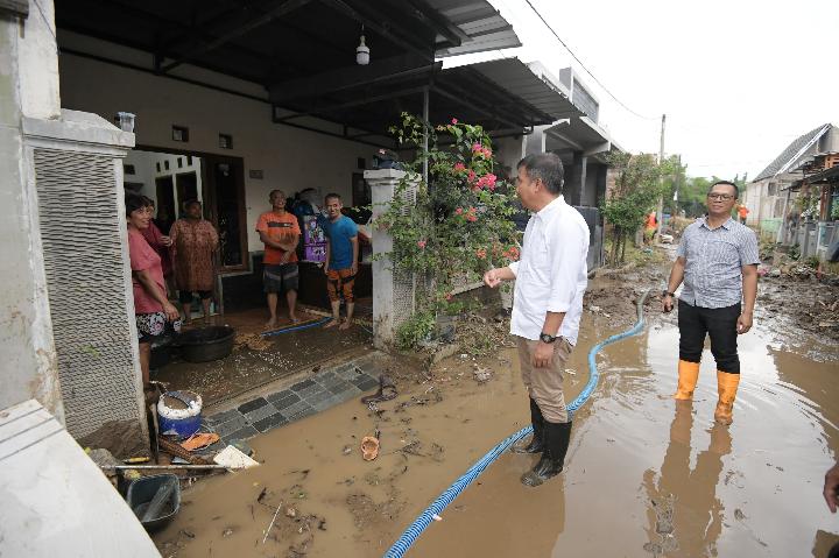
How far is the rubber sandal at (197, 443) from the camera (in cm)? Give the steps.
Edge pixels: (184, 449), (216, 433)
Actual size: about 25.9 cm
Size in pixels = sqrt((216 - 184)^2 + (449 - 433)^2) = 36 px
Focal length: about 420 px
Distance = focal length * actual size / size in pixels = 420 * 25.9 / 36 = 302.2 cm
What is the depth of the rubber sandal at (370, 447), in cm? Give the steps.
Edge pixels: (370, 435), (370, 461)
Actual size: about 19.1 cm
Size in pixels = 461 - 435 = 26 px
Distance = focal length * actual size / size in pixels = 420 * 19.1 / 26 = 308.5 cm
